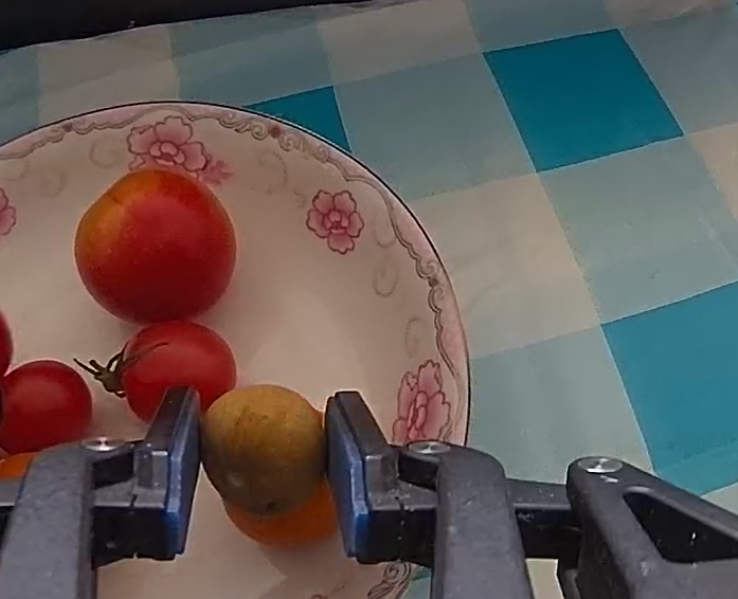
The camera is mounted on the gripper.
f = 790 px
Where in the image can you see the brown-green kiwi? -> column 259, row 447
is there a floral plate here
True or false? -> true
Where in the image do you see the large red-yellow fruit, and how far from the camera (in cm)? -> column 154, row 241, 19.5 centimeters
